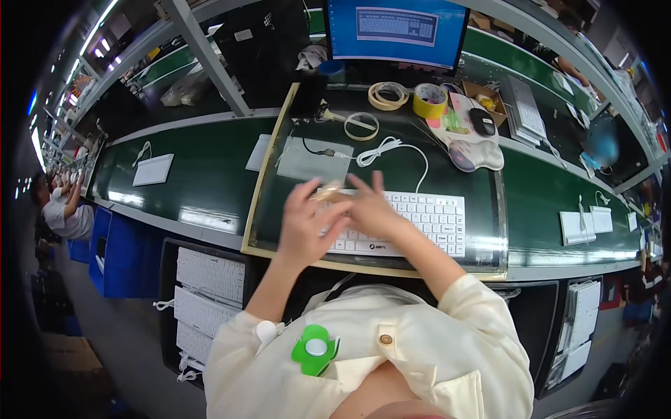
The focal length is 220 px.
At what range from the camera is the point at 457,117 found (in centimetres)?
48.0

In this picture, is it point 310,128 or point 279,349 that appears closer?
point 279,349

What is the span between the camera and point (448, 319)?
9.01 inches

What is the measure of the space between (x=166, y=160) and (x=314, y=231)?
79.9 cm

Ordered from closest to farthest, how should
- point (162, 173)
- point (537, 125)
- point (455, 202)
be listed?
point (455, 202) < point (537, 125) < point (162, 173)

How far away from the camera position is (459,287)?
300 mm

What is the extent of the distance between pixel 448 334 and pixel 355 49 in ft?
2.484

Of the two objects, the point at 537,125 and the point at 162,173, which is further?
the point at 162,173

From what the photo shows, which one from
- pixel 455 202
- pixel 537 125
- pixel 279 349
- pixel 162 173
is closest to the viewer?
pixel 279 349

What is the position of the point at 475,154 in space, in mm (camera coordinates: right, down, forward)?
(302, -136, 428)

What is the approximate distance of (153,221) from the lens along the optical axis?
1.800 feet

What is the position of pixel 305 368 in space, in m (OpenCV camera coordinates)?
(-0.044, 0.166, 0.183)

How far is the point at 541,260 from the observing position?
461 millimetres

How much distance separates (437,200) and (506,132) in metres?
0.505

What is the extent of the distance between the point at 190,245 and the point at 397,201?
64.5 centimetres

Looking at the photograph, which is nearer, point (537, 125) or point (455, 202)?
point (455, 202)

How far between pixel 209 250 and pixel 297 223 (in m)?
0.427

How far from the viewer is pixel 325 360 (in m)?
0.197

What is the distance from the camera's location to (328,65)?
54.0 centimetres

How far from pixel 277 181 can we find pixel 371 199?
10.32 inches

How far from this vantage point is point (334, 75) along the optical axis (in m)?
0.547

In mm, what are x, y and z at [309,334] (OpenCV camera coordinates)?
(-45, 147, 227)

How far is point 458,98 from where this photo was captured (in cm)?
50.1
